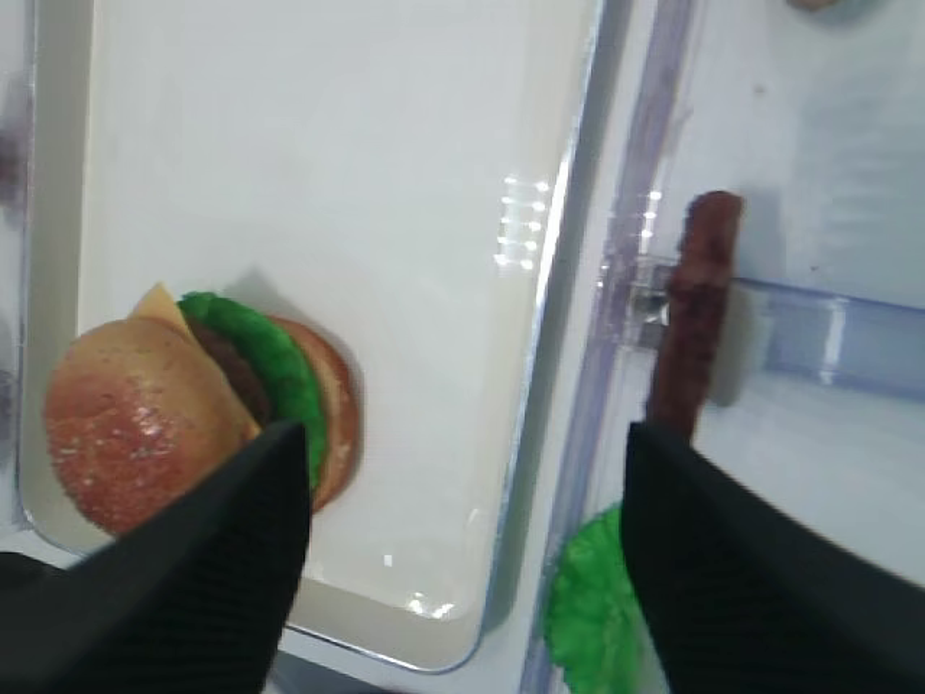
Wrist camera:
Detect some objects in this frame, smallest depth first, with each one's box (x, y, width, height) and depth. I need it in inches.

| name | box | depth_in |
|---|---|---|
| clear plastic divided container | [545, 0, 380, 588] | 10.0 |
| toy hamburger | [43, 285, 315, 250] | 10.4 |
| brown toy bun | [43, 318, 214, 217] | 10.5 |
| white tray | [20, 0, 580, 671] | 12.1 |
| brown toy bun | [267, 317, 93, 195] | 12.4 |

